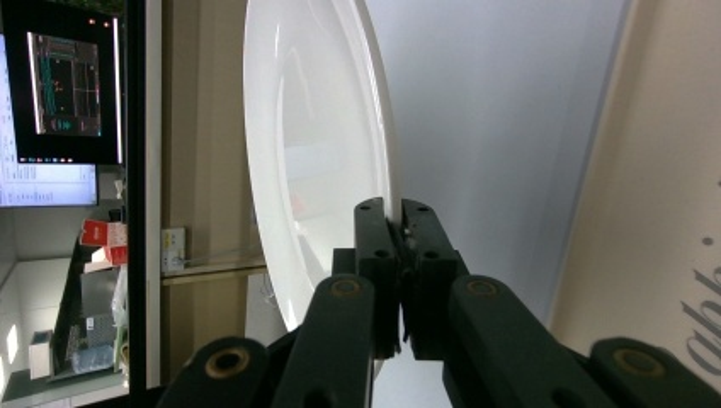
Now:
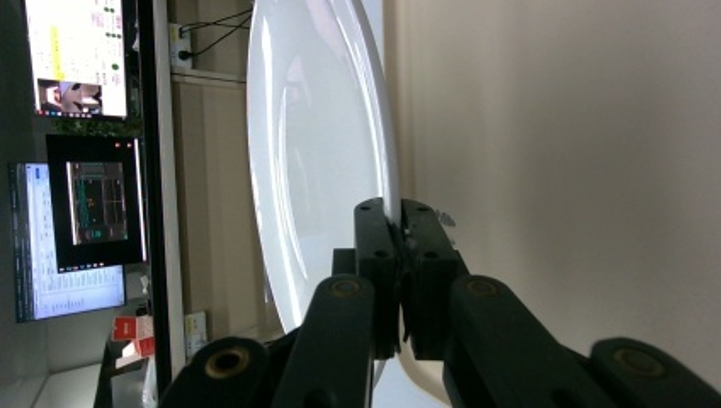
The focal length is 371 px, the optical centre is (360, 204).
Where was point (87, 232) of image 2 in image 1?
[53, 121]
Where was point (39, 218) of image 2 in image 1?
[0, 97]
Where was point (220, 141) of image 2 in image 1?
[217, 37]
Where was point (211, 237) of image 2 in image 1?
[198, 148]
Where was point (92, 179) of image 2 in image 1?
[60, 58]
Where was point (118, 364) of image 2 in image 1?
[87, 269]
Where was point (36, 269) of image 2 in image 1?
[1, 155]
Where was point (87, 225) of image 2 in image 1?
[53, 113]
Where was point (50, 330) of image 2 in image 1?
[17, 219]
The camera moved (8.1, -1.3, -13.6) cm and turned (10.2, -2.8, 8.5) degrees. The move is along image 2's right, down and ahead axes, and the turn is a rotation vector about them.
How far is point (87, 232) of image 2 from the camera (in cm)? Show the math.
Match in image 1: (53, 121)
Lens distortion: small
Without the rotation = (53, 121) rotated by (-10.2, 2.8, -8.5) degrees = (82, 232)
Shift in x = 82 - 87 = -5 px, too small to triangulate
Estimated depth ≈ 168.0 cm
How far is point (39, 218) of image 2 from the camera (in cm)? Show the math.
Match in image 1: (0, 97)
Lens distortion: small
Without the rotation = (0, 97) rotated by (-10.2, 2.8, -8.5) degrees = (34, 217)
Shift in x = 34 - 39 = -5 px, too small to triangulate
Estimated depth ≈ 355.1 cm
